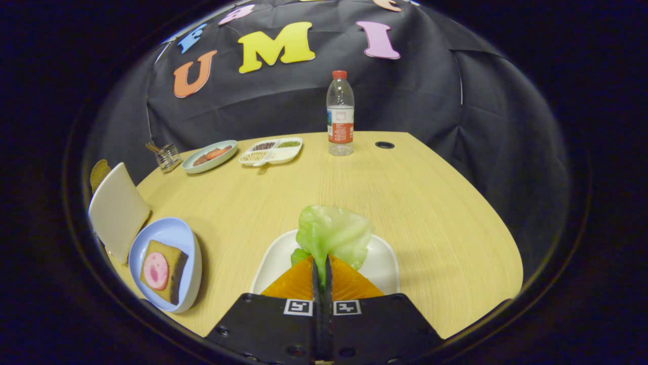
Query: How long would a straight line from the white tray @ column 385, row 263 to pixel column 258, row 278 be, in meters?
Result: 0.14 m
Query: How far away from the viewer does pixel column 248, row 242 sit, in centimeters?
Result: 19 cm
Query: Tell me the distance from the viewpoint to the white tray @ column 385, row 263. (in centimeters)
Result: 15 cm
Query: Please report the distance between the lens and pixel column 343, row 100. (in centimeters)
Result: 31 cm
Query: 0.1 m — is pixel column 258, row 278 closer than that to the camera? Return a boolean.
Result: false
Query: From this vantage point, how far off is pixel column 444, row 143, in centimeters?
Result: 65 cm
